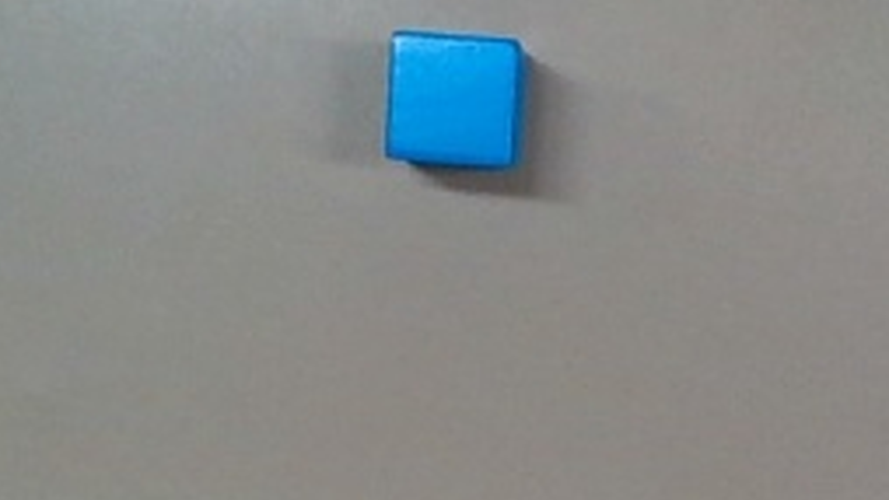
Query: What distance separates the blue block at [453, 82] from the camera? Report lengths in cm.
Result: Looks like 52.4 cm.
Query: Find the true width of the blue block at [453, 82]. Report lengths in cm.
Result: Around 5.2 cm across.
